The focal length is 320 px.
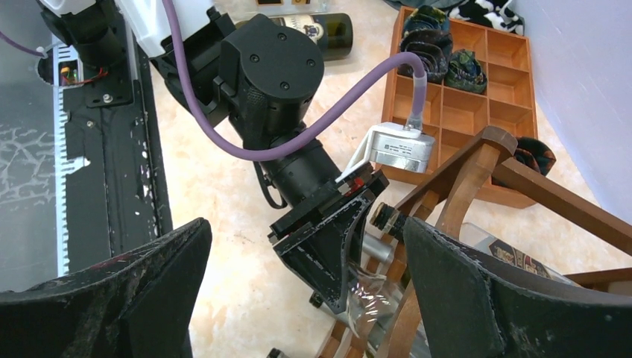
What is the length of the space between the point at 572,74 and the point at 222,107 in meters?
0.63

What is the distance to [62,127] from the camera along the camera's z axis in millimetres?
497

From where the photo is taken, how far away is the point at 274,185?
0.29m

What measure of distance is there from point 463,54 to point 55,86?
0.69 m

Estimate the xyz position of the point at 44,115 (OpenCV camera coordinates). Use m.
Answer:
(-0.428, -0.104, 0.501)

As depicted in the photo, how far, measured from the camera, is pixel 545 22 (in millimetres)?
600

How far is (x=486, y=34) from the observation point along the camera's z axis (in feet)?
2.04

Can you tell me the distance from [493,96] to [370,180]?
480 mm

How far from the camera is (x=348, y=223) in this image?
251 mm

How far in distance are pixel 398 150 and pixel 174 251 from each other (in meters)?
0.17

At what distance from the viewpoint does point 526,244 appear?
52.1cm

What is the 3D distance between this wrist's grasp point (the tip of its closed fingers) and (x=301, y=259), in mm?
145

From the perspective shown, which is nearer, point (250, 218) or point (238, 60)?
point (238, 60)

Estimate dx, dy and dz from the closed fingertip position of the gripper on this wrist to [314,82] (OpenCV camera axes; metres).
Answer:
(0.003, -0.087, 0.068)

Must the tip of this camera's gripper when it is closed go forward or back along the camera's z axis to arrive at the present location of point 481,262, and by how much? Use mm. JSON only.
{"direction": "back", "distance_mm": 55}

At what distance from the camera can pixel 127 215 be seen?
463mm

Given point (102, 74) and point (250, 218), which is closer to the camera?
point (250, 218)

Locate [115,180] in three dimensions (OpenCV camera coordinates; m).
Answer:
(-0.301, -0.002, 0.479)

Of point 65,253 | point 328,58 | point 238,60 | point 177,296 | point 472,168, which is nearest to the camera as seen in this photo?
point 177,296

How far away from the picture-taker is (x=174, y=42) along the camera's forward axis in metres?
0.24

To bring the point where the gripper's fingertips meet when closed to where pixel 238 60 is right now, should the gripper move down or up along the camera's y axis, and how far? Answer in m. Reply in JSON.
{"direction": "up", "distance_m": 0.101}

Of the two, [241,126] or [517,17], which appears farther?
[517,17]

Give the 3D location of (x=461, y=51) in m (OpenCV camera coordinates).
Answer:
(0.258, -0.230, 0.567)

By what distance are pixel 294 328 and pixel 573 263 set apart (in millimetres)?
461

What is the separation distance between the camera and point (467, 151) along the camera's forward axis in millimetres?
285

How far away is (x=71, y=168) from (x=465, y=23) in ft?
2.40

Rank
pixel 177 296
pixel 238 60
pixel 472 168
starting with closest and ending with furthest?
pixel 177 296 < pixel 238 60 < pixel 472 168
